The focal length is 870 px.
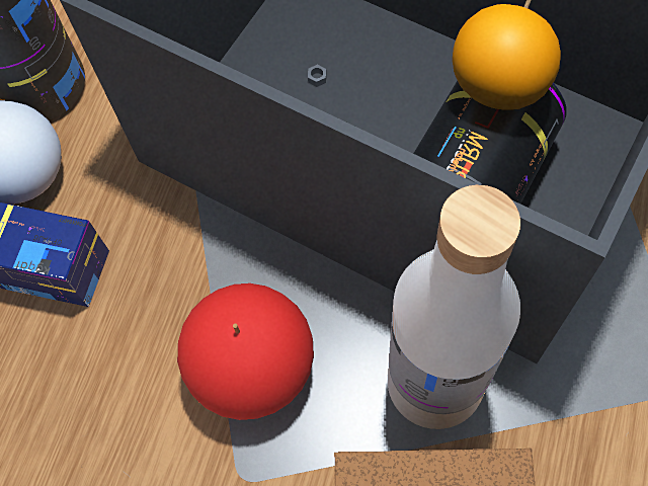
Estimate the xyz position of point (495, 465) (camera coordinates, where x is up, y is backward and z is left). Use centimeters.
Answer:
(-11.2, -43.4, -8.6)

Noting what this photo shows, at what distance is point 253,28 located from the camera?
64.6cm

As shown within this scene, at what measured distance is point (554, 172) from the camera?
586 millimetres

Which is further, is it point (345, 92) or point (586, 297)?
point (345, 92)

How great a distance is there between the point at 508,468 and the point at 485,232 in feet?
0.54

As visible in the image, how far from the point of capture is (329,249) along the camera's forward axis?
0.56 meters

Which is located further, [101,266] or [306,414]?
[101,266]

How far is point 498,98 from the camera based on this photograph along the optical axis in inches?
19.24

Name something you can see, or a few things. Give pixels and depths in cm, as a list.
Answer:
- bottle (455, 311): 37.0 cm
- nut (315, 71): 62.5 cm
- ball (6, 152): 54.5 cm

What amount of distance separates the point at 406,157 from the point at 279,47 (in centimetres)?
26.3

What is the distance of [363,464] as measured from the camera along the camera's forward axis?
1.435 feet

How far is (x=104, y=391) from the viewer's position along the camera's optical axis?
1.781 ft

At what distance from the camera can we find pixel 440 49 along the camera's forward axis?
631mm

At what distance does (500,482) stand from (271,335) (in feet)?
0.47

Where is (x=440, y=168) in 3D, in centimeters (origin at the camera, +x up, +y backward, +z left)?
(3.5, -40.3, -5.4)

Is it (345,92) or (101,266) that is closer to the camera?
(101,266)

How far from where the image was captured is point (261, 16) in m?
0.65

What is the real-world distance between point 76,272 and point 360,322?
0.18 meters
